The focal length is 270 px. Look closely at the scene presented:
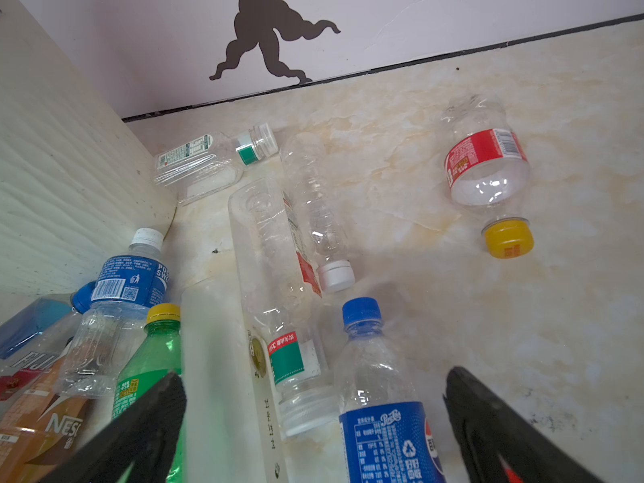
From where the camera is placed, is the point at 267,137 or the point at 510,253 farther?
the point at 267,137

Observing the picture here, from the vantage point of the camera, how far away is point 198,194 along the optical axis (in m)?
0.37

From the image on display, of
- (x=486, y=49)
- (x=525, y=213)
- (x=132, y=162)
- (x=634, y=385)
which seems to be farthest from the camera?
(x=486, y=49)

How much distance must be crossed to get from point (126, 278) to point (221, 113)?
327 mm

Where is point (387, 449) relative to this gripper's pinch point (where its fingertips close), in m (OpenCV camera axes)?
(0.039, 0.060, 0.058)

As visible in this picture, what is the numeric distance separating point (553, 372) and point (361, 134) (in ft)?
0.97

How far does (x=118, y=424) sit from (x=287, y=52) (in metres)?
0.52

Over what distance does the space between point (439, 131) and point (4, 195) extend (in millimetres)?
429

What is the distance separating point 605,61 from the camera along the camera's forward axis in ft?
1.02

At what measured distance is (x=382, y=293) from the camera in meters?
0.25

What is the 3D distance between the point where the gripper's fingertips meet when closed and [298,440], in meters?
0.16

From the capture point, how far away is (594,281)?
0.22 metres

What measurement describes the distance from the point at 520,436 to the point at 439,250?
0.21m

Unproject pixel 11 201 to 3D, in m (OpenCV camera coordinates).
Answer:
(-0.263, -0.032, 0.218)

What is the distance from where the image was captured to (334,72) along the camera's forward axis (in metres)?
0.46

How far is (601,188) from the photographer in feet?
0.81

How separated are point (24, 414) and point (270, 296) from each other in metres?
0.24

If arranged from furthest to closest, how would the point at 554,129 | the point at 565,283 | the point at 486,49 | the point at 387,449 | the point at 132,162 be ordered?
the point at 486,49, the point at 132,162, the point at 554,129, the point at 565,283, the point at 387,449

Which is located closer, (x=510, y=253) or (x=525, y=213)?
(x=510, y=253)

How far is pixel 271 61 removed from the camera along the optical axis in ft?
1.52

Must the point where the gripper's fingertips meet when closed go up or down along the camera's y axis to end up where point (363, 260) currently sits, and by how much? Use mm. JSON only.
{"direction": "up", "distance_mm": 29}

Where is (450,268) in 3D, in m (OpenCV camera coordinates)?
(0.115, 0.022, 0.250)

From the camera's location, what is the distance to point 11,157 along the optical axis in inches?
8.17

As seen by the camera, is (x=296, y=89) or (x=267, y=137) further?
(x=296, y=89)

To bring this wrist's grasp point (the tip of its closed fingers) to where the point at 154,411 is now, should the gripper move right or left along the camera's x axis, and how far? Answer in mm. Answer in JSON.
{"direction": "left", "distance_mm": 45}

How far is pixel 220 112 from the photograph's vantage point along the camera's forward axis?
475mm

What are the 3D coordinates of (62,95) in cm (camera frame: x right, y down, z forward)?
(-24.0, -12.6, 23.6)
